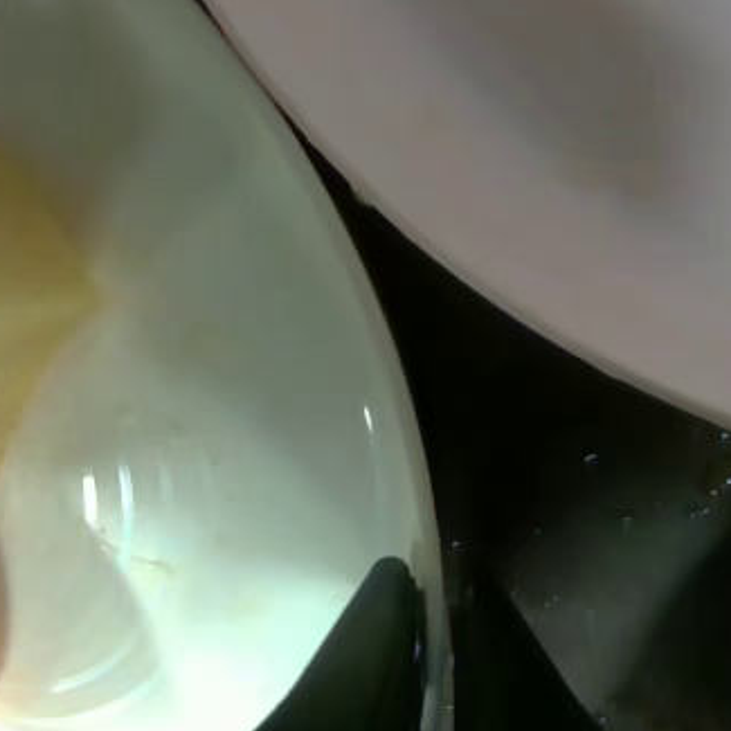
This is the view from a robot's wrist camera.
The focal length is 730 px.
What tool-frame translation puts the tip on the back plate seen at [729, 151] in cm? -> The back plate seen at [729, 151] is 3 centimeters to the right, 6 centimeters up and 1 centimeter forward.
